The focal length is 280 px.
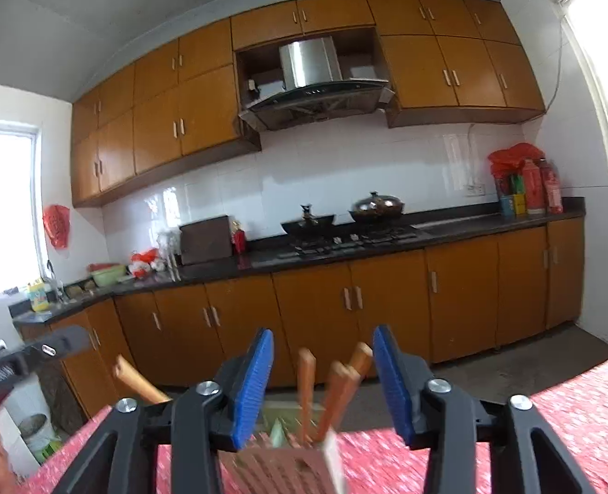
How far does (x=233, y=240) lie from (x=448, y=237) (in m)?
1.41

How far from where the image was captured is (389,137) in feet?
5.96

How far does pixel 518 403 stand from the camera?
6.0cm

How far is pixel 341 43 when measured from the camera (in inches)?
62.70

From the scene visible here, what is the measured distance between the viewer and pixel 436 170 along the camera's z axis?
179.4cm

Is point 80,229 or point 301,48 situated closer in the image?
point 301,48

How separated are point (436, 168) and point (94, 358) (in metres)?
2.58

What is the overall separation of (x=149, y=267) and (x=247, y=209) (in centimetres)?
92.4

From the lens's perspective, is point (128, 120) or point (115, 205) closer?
point (128, 120)

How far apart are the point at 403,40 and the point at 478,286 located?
5.092 ft

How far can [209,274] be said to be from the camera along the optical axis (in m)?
1.51

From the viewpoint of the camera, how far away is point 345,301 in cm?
139.4

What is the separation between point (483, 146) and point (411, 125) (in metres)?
0.59

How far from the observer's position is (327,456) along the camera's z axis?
0.23 m

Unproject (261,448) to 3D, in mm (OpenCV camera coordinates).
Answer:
(-47, 200, 231)

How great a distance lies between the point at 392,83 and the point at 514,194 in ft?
3.59

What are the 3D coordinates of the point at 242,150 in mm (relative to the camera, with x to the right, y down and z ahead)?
(-426, -662, 1848)

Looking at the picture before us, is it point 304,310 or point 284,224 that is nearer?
point 304,310

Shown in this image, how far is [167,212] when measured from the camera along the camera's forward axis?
2111 mm

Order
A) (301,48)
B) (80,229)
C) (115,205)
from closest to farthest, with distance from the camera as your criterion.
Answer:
(301,48)
(80,229)
(115,205)

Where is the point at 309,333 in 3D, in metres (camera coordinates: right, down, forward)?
(0.027, 0.452, 1.441)

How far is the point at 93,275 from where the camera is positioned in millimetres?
1870

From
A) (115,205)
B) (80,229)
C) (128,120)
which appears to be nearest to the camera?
(128,120)
